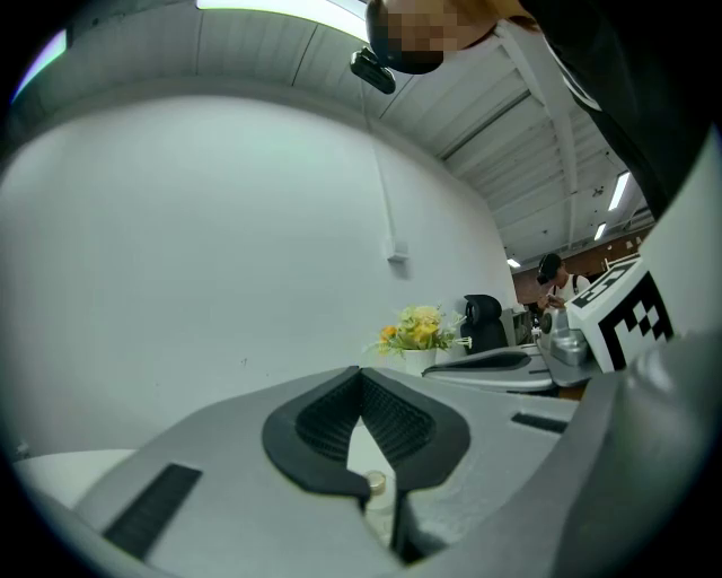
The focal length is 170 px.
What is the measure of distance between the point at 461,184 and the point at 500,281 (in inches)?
42.60

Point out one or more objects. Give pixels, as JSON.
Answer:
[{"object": "container", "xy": [372, 484]}]

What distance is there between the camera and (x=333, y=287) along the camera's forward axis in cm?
53.6

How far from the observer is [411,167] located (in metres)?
0.997

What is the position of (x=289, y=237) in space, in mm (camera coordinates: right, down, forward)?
(-223, -157, 500)

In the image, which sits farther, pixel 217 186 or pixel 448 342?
pixel 217 186

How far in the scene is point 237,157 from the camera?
1.476 ft

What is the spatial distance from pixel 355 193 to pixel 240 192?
1.468 ft

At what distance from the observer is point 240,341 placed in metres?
0.373

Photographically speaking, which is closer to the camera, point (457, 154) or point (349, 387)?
point (349, 387)

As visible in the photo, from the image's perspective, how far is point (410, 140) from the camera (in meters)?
1.152

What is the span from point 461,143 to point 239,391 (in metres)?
2.437

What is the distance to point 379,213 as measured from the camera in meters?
0.717

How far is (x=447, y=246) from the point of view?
94.7 centimetres

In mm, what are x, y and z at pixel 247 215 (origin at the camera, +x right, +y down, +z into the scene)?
(-348, -224, 445)

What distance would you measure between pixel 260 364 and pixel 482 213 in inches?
89.48

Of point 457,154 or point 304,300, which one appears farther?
point 457,154

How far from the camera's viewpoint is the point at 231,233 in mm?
414
